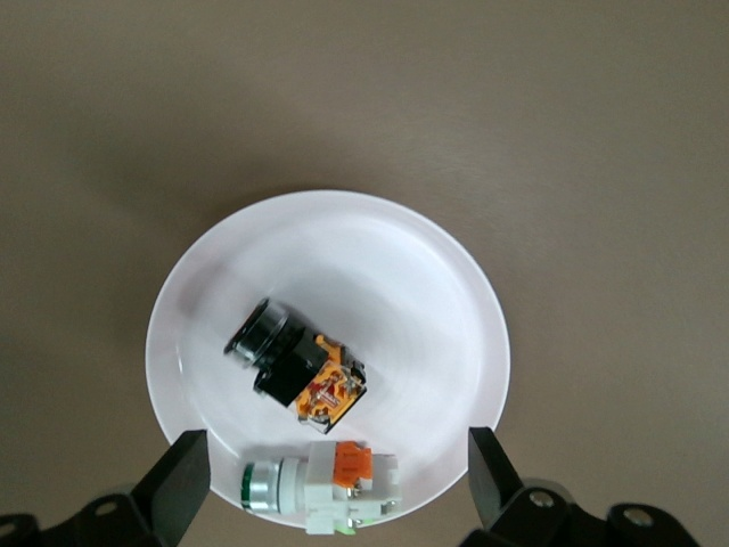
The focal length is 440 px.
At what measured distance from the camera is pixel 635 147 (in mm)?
221

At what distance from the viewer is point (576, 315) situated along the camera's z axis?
0.238m

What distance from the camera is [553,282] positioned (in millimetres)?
234

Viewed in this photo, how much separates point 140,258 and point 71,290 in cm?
4.2

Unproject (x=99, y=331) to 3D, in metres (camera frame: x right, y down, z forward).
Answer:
(-0.143, 0.030, 0.234)

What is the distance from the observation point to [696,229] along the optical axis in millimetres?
230

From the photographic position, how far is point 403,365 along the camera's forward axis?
9.42 inches

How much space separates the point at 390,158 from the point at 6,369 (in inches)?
9.24

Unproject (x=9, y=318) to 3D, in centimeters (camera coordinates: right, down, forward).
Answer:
(-18.9, 2.3, 23.1)

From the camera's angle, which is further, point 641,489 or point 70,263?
point 641,489

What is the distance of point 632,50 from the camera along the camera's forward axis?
0.211 meters

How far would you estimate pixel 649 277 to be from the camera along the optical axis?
0.770 ft

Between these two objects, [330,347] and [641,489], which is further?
[641,489]

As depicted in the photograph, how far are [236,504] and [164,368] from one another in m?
0.082

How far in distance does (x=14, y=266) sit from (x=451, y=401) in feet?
0.791

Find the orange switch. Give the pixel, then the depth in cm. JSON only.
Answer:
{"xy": [299, 367], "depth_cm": 20.9}

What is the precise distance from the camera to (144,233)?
225mm
